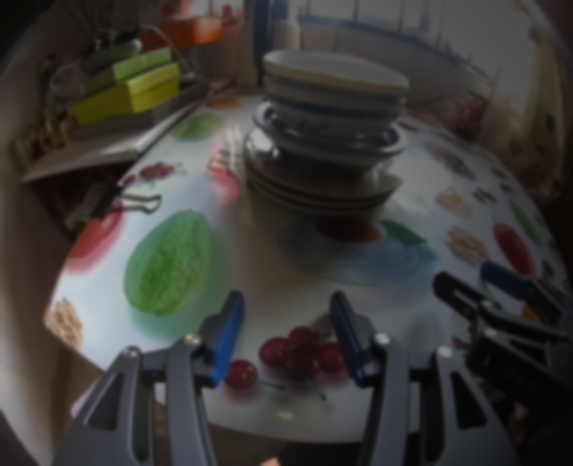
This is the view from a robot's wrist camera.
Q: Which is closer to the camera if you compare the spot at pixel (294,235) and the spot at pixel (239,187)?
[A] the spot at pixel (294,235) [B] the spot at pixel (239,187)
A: [A]
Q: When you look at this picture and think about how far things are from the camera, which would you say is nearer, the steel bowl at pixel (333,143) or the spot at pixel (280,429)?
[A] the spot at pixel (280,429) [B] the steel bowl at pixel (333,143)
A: [A]
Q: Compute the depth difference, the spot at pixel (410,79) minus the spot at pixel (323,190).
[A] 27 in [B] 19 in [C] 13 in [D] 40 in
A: [C]
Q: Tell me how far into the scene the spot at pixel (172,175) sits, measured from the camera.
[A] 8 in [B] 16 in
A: [A]
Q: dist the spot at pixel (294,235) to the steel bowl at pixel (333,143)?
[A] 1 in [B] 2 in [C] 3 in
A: [C]
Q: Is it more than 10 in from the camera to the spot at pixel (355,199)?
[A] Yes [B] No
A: [B]
